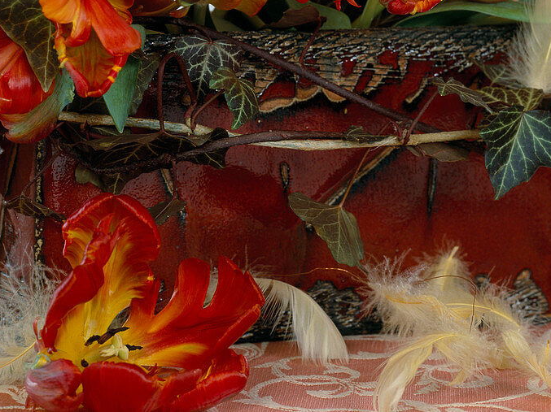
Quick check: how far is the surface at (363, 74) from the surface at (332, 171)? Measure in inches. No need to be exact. 2
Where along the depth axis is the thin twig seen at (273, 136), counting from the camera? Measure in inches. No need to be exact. 25
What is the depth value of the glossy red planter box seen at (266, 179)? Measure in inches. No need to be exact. 26
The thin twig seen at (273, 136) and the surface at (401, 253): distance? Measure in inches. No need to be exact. 4
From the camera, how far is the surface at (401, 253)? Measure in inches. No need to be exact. 27
